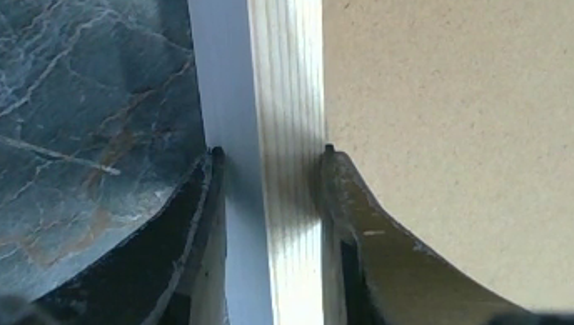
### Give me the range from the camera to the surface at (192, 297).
0.077 m

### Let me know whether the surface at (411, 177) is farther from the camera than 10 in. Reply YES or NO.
NO

